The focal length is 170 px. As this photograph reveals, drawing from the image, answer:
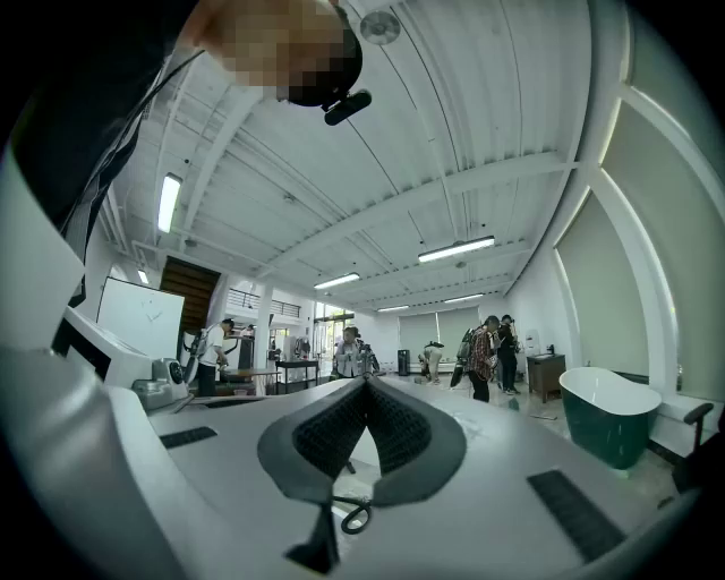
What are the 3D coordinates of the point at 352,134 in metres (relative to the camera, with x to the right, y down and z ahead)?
(-0.124, -1.375, 1.165)

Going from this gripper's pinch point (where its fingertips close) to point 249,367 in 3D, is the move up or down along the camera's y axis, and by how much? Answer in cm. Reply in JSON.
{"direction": "down", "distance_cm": 161.3}

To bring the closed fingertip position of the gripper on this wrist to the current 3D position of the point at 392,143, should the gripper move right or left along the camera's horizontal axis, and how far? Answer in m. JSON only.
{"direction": "right", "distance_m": 0.236}

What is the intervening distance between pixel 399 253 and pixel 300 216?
181.5 cm

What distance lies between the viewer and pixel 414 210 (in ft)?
6.766

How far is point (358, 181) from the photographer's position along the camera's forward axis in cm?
167.4

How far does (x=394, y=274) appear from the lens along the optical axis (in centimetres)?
376.6

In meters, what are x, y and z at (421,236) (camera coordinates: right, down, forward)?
(0.877, -0.909, 2.596)

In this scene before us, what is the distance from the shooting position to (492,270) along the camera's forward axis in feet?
12.191

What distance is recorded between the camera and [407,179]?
163.5 cm

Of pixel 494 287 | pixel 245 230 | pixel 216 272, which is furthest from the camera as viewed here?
pixel 494 287

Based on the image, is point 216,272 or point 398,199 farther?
point 216,272

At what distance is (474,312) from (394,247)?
358.1 cm

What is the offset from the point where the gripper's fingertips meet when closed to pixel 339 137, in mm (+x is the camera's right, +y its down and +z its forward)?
(-238, -1420, 1084)

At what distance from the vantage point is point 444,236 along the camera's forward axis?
2572 mm

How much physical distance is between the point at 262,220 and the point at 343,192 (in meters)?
1.279

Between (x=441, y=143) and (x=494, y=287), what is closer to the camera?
(x=441, y=143)

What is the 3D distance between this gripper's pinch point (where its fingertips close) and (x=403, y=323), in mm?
5451

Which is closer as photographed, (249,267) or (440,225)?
(440,225)

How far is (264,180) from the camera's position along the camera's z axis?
5.006 ft

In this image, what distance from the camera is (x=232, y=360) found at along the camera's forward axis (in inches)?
117.60

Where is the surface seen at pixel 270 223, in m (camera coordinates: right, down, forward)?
(-1.421, -1.016, 2.214)

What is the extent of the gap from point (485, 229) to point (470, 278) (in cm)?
217.6

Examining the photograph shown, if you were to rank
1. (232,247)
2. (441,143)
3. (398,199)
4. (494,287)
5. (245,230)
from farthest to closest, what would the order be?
(494,287) > (232,247) > (245,230) > (398,199) > (441,143)

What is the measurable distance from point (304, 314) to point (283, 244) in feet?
9.636

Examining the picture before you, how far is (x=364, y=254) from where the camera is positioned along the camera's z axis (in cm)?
312.9

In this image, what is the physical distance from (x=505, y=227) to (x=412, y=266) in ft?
6.264
